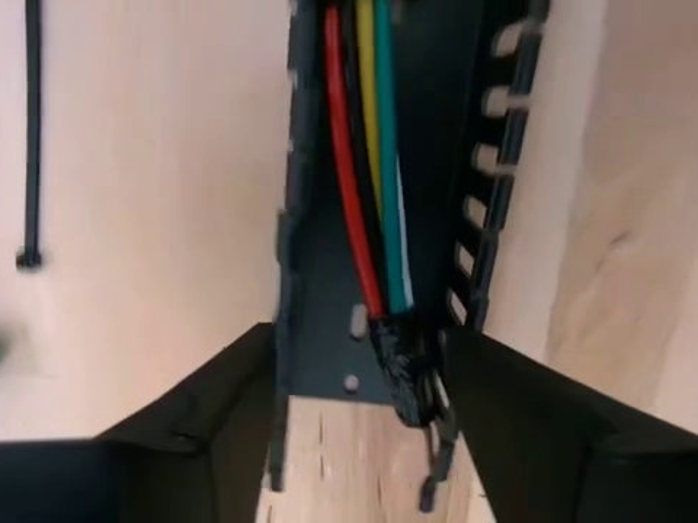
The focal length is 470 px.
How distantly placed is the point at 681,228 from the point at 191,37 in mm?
166

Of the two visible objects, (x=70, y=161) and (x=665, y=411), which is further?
(x=665, y=411)

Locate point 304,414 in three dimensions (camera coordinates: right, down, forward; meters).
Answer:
(-0.017, 0.059, 0.179)

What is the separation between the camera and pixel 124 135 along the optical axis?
0.14 meters

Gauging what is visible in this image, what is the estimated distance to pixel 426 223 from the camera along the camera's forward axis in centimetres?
14.2

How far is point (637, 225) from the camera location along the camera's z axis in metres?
0.16

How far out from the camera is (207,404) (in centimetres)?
6.5

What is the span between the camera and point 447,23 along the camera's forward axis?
0.13 m

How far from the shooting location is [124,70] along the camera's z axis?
139 millimetres

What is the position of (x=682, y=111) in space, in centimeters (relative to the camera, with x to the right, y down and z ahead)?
(10.0, -4.5, 14.7)

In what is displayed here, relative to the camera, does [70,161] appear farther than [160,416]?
Yes

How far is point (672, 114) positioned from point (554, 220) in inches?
1.77

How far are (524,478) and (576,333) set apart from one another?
4.37 inches

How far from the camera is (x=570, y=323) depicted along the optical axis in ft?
0.55

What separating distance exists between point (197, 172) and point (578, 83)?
11.9 cm

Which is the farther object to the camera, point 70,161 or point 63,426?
point 63,426

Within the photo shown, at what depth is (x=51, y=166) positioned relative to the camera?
0.15 m
